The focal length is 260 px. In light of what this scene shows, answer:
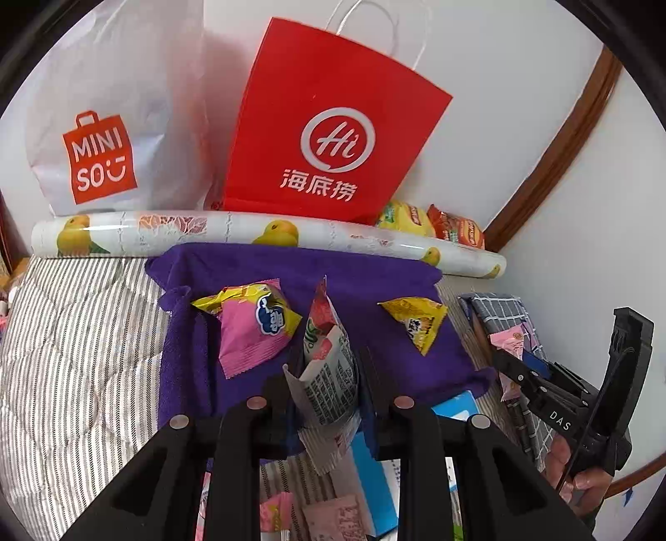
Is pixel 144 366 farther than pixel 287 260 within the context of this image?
No

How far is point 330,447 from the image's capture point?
9.0cm

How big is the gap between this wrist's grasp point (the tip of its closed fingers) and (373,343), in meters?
0.169

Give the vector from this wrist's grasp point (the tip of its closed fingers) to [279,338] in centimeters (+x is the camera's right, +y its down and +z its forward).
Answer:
(-3.9, 0.6, 7.2)

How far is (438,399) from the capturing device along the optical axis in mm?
241

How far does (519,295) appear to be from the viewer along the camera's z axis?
22.60 inches

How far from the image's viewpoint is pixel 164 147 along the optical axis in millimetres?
182

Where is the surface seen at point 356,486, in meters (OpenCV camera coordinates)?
(0.021, 0.141, 0.142)

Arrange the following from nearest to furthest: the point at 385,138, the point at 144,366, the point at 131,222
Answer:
the point at 144,366 → the point at 131,222 → the point at 385,138

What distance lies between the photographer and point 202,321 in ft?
0.667

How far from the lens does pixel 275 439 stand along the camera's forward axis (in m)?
0.063

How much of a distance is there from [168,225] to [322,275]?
18.6 centimetres

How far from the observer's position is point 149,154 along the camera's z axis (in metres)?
0.176

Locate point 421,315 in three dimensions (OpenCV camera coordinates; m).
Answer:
(0.111, 0.032, 0.288)

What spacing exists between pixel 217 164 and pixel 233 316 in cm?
25.7

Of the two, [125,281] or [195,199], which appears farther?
[195,199]

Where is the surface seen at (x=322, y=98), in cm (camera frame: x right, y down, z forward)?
(-0.5, -19.0, 20.6)

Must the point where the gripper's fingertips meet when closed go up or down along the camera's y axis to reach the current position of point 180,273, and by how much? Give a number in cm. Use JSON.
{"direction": "up", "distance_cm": 4.9}

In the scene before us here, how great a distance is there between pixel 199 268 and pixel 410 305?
24.3cm

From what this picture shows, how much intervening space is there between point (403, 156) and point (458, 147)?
0.232 m

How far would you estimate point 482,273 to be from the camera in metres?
0.484

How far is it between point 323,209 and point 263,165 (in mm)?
102

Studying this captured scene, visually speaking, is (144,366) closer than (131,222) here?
Yes

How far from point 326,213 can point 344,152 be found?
93 millimetres

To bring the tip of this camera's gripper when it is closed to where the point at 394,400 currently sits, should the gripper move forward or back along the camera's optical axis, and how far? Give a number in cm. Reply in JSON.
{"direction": "back", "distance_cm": 5.6}

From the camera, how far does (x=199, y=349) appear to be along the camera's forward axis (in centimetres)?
19.1

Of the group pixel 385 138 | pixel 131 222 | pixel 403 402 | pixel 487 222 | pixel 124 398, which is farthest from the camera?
pixel 487 222
